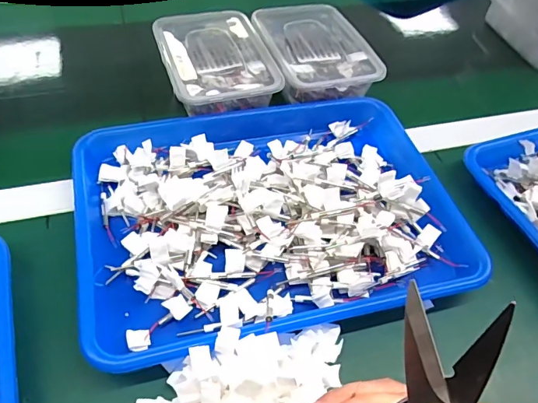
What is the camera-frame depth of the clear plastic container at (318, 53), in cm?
53.6
